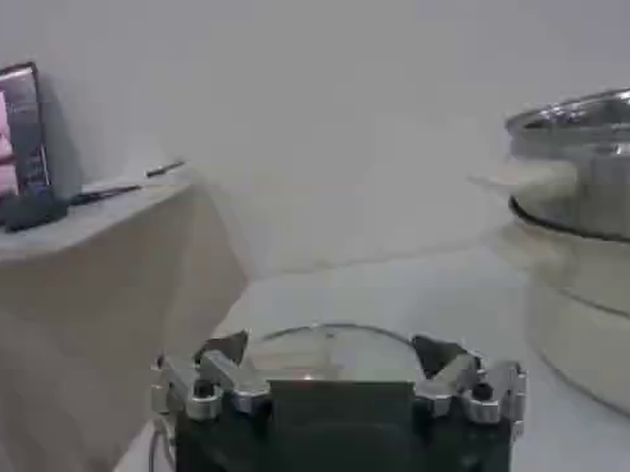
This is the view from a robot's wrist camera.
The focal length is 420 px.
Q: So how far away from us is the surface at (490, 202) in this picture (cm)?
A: 68.6 centimeters from the camera.
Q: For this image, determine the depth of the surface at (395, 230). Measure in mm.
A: It's 725 millimeters away.
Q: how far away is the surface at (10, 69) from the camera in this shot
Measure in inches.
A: About 29.2 inches from the camera.
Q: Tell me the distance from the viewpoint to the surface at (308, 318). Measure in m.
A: The depth is 0.586 meters.
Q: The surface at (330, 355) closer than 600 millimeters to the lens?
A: yes
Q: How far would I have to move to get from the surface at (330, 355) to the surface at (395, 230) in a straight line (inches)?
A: About 12.3 inches apart.
